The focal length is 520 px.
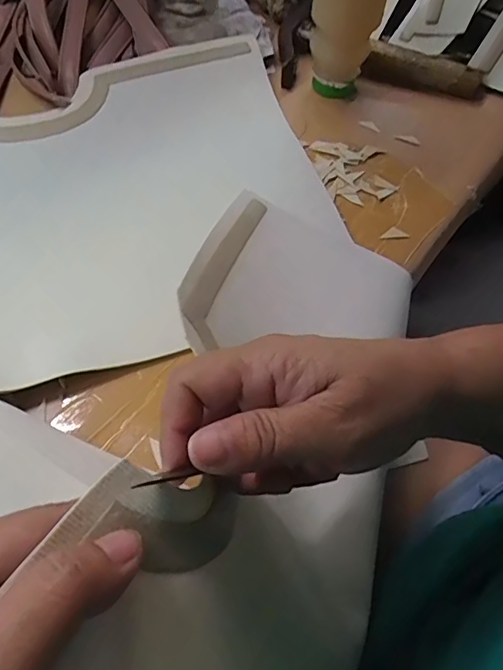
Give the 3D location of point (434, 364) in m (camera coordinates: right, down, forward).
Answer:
(0.071, 0.011, 0.201)

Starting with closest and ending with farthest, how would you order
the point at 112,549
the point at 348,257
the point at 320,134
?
the point at 112,549, the point at 348,257, the point at 320,134

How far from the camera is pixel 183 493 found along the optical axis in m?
0.18

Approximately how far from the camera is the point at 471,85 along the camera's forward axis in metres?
0.48

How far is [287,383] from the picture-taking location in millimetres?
186

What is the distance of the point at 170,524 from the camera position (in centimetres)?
17.3

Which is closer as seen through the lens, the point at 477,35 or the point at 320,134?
the point at 320,134

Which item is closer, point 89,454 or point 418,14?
point 89,454

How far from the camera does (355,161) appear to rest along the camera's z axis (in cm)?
43.6

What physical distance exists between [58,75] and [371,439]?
0.45 meters

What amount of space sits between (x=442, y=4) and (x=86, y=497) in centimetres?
54.8

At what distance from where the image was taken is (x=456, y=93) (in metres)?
0.49

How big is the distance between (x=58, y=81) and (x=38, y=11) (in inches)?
2.70

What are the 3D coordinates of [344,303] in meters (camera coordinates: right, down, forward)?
(0.072, -0.024, 0.401)

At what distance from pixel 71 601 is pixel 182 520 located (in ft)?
0.16

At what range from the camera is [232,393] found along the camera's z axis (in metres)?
0.19

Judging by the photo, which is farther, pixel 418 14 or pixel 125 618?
pixel 418 14

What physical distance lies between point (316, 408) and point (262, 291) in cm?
23.8

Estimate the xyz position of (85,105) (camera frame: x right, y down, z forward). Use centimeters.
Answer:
(-14.8, -20.5, 44.7)

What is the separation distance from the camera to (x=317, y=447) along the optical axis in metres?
0.17

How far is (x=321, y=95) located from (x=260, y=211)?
0.603 ft

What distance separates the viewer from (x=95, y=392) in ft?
1.08

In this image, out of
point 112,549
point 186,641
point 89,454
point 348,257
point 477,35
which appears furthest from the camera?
point 477,35
